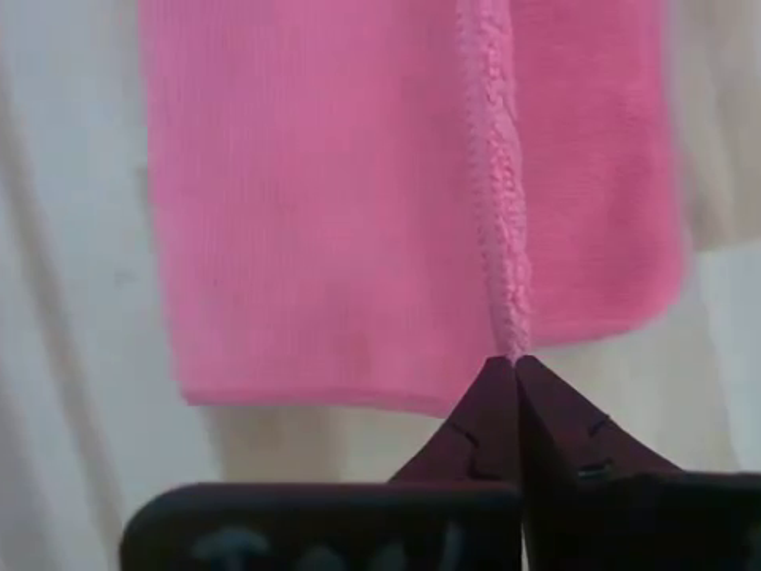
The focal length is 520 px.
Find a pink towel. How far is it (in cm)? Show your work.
Location: (322, 148)
Edge pixels: (154, 206), (676, 206)
Size in pixels = 676 - 154 = 522 px
Physical size ~ 17.1 cm
Distance = focal length * physical size / size in pixels = 520 * 17.1 / 522 = 17.0 cm
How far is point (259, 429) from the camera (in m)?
0.173
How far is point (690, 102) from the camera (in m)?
0.176
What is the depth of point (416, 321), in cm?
16.2
